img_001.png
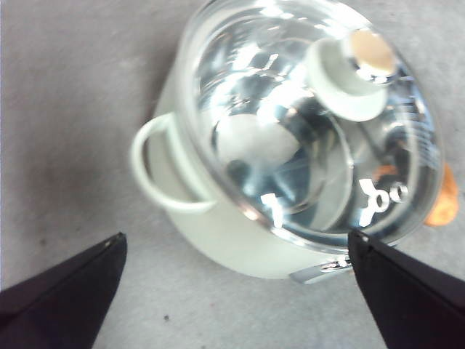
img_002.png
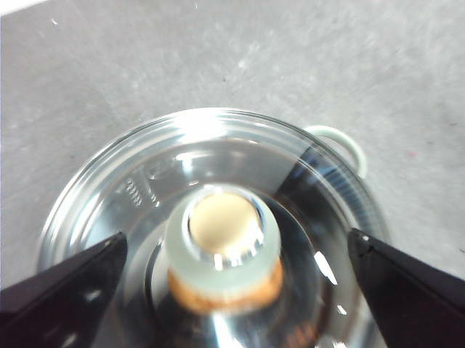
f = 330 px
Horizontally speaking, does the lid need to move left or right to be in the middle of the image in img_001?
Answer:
left
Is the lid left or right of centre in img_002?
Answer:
left
